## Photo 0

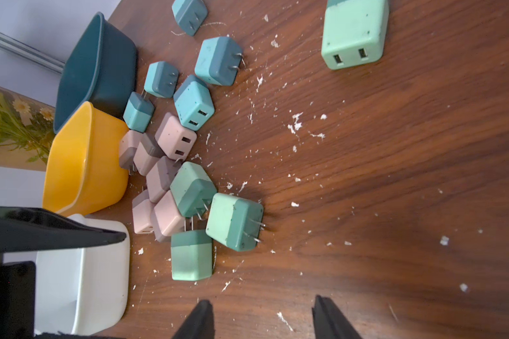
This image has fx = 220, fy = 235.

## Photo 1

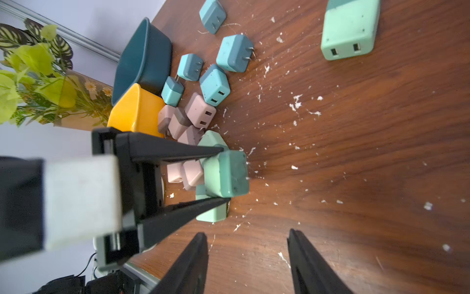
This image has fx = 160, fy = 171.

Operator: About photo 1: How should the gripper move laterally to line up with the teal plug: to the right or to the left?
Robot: Right.
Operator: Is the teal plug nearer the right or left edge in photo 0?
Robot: Right.
